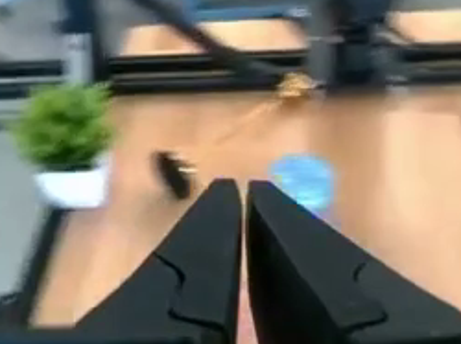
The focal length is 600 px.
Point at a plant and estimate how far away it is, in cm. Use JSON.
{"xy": [59, 129], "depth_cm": 63.0}
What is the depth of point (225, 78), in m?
0.848
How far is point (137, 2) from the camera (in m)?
0.777
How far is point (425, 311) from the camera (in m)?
0.063
